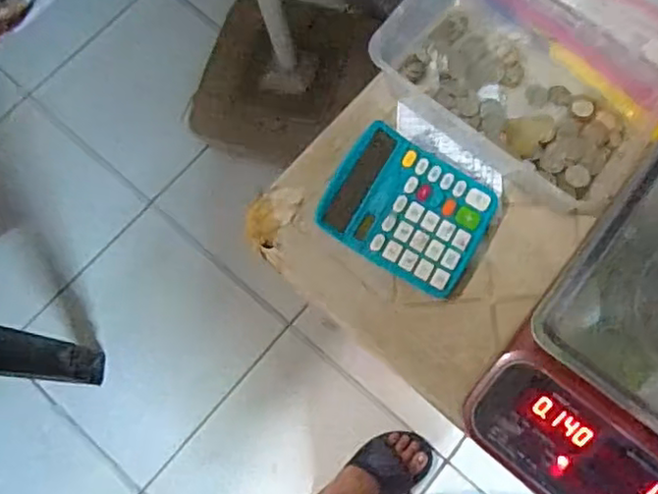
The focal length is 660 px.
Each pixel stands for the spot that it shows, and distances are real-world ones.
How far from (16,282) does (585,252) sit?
129.8 centimetres

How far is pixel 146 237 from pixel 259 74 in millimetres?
407

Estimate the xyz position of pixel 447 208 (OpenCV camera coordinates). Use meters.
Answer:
(0.116, -0.038, 0.612)

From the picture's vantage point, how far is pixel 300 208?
0.64 meters

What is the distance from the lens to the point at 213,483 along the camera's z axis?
1.28 metres

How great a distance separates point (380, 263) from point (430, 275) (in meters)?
0.05

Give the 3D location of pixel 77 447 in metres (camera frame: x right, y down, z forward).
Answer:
(-0.460, 0.371, 1.328)

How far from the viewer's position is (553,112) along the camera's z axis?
636mm

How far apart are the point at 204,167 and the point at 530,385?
103.1 centimetres

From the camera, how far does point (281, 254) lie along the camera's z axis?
637mm

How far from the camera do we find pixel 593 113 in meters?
0.63

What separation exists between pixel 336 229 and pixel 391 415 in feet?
2.63

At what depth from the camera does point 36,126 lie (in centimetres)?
144.0

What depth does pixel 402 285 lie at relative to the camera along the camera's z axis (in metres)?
0.60

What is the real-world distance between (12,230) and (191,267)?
1.262 ft

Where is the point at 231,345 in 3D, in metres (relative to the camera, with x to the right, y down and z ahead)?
(-0.190, 0.198, 1.405)

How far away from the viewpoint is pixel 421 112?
2.134 ft

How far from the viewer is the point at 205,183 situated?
1.42 m
